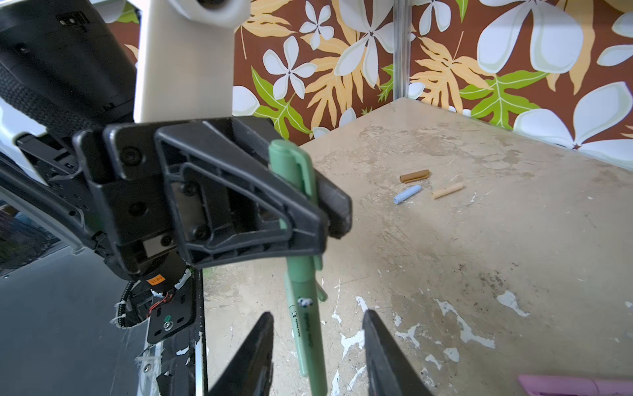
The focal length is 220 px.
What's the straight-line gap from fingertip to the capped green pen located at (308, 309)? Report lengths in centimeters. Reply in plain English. The capped green pen located at (308, 309) sits 1 centimetre from the gripper's fingertips.
